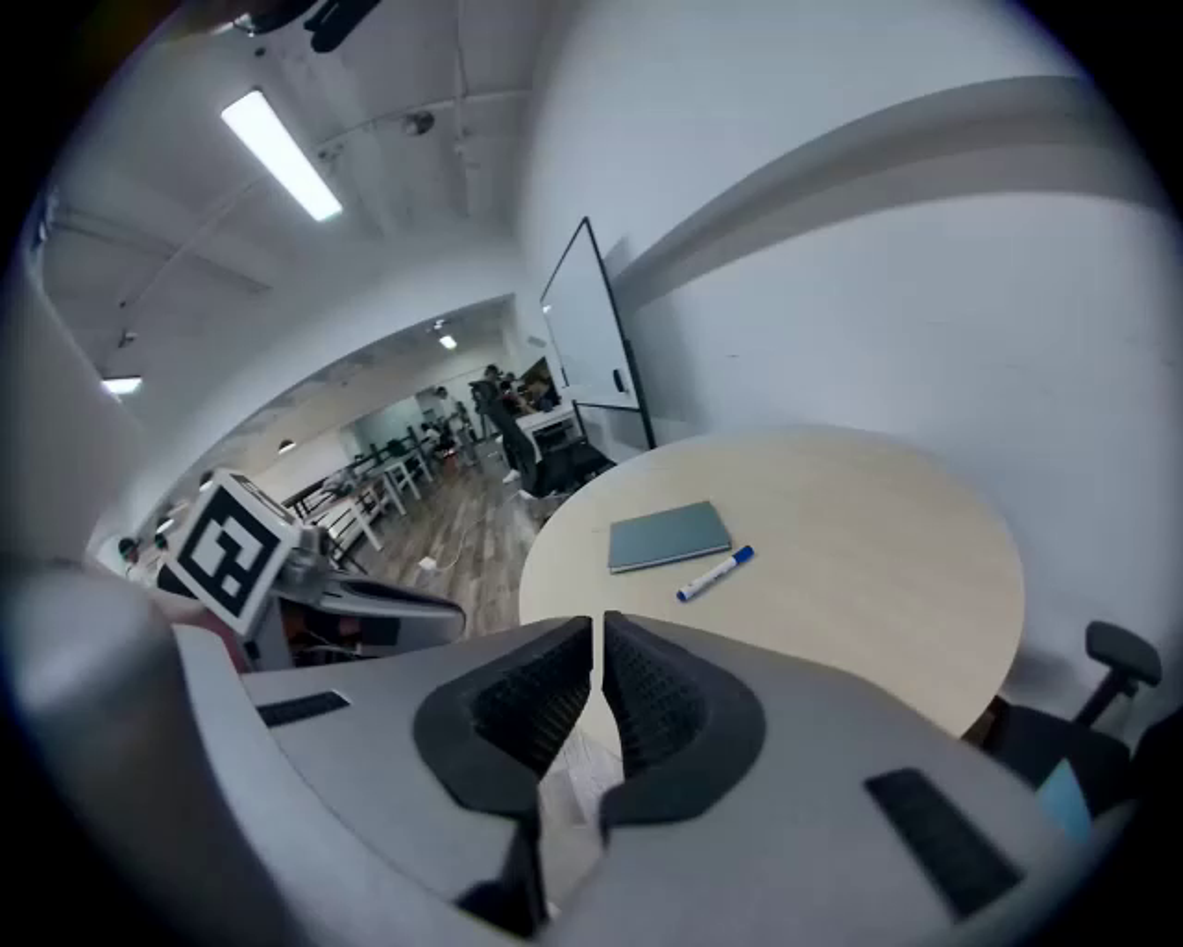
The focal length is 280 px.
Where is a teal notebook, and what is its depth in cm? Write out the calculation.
Location: (670, 537)
Opposite edges: (608, 548), (724, 525)
Size in pixels = √((724 - 608)² + (548 - 525)²) = 118 px
Physical size ≈ 24.7 cm
Depth = focal length · physical size / size in pixels = 280 · 24.7 / 118 = 58.6 cm
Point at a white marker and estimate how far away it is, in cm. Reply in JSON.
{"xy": [714, 572], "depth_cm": 43.2}
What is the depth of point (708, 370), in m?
1.279
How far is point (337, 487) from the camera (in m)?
3.025
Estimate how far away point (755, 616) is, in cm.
33.7
